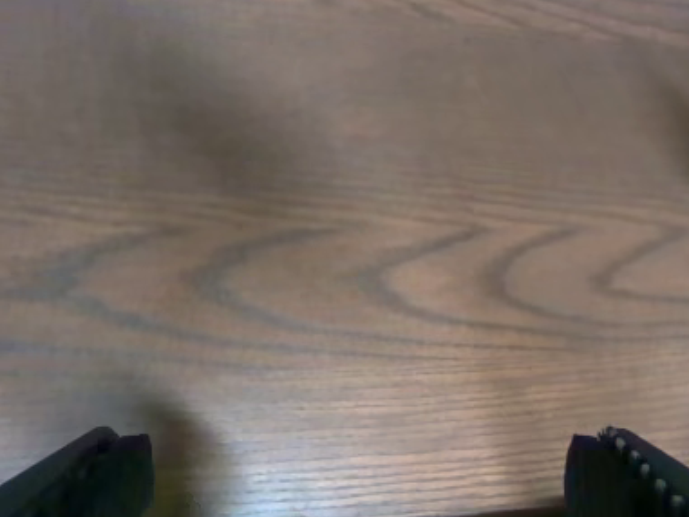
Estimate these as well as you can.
I'm wondering how far the spot at (621, 411) is from the spot at (163, 293).
[A] 116.2 centimeters
[B] 18.6 centimeters
[C] 63.1 centimeters
[D] 34.3 centimeters
Answer:
[D]
I'd like the distance from the camera to the spot at (116, 84).
[A] 39.8 centimeters
[B] 74.2 centimeters
Answer:
[A]
Estimate how far from the lens the spot at (462, 449) is.
[A] 24.2 centimeters
[B] 66.0 centimeters
[C] 14.7 centimeters
[D] 40.0 centimeters
Answer:
[D]
The spot at (621, 411) or the spot at (575, 42), which one's closer?
[A] the spot at (575, 42)
[B] the spot at (621, 411)
Answer:
[B]
Please tell me the depth of the spot at (664, 329) as seen from the camera.
[A] 46.6 centimeters
[B] 184.6 centimeters
[C] 92.7 centimeters
Answer:
[A]
Distance of the spot at (116, 84) relative to the spot at (575, 42)?
[A] 117.0 centimeters
[B] 22.1 centimeters
[C] 38.5 centimeters
[D] 67.1 centimeters
Answer:
[C]
Camera distance of the spot at (245, 331)?
[A] 38.2 centimeters
[B] 73.6 centimeters
Answer:
[A]
The spot at (163, 293) — depth?
[A] 37.4 centimeters
[B] 22.8 centimeters
[C] 13.9 centimeters
Answer:
[A]
